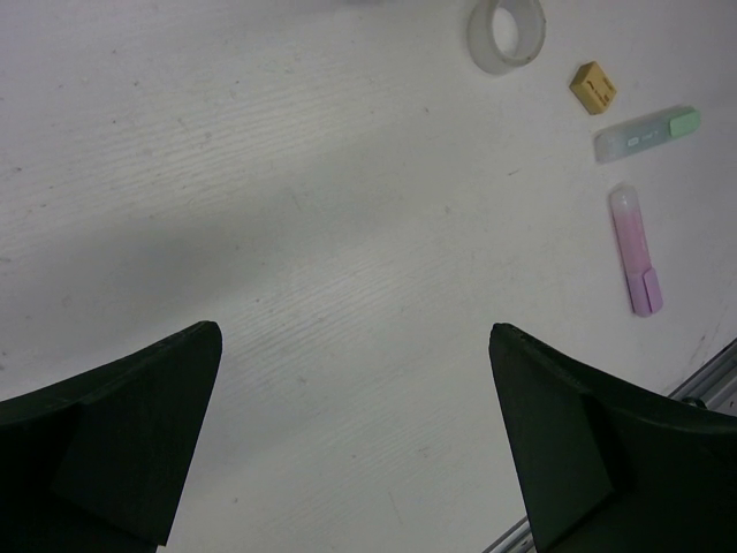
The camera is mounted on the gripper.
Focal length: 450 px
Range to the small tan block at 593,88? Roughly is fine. 13 inches.
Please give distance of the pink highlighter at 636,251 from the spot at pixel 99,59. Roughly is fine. 15 inches.
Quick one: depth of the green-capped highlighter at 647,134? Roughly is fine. 14 inches.
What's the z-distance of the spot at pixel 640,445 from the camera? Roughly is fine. 3 inches.
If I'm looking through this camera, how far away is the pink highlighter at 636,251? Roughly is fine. 15 inches.
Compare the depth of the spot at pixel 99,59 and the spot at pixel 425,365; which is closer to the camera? The spot at pixel 99,59.
